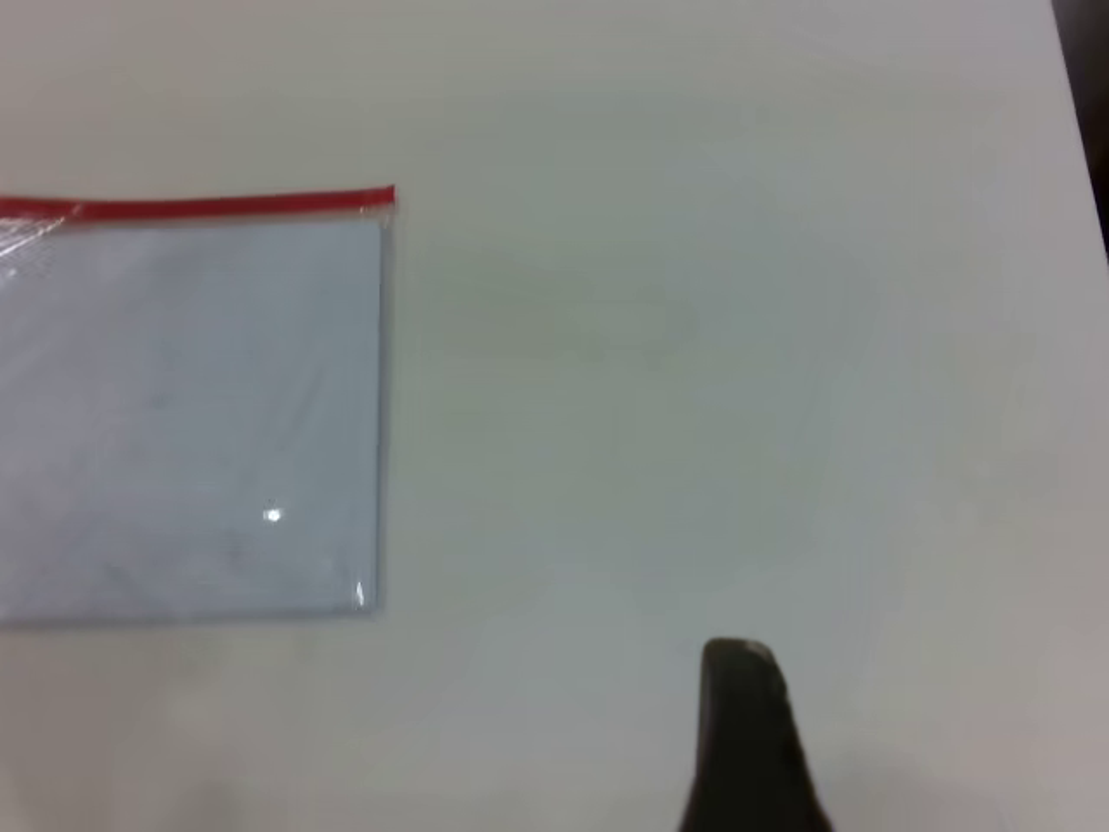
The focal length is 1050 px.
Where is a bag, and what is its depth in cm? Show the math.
Position in the image: (193, 416)
Edge pixels: (197, 200), (197, 621)
Span in the image = 621 - 200 = 421 px
True span ≈ 23.9 cm
Distance from the camera = focal length * true span / span in the image = 1050 * 23.9 / 421 = 59.6 cm
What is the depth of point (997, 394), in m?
0.538
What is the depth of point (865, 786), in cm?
48.5
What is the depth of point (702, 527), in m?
0.527
